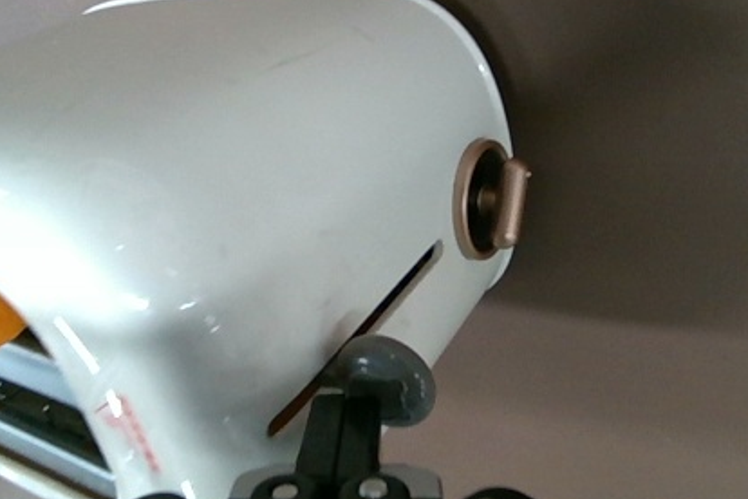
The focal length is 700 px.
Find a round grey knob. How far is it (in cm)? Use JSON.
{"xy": [378, 367], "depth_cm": 15.3}
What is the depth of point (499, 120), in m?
0.24
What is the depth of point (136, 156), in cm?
14.8
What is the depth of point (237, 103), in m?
0.17
